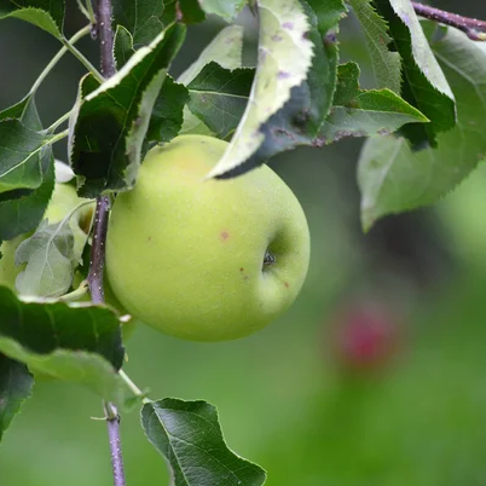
> How much distance separates the camera from the green apple at pixel x=206, y=244?
0.453 meters.
> What is the distance between the camera and the thin twig at pixel x=98, y=249?
0.472 meters.
> Grasp planning: width of the thin twig at pixel x=98, y=249?
0.005 meters.
> How much jaw opening does the green apple at pixel x=206, y=244 require?
0.071 meters.
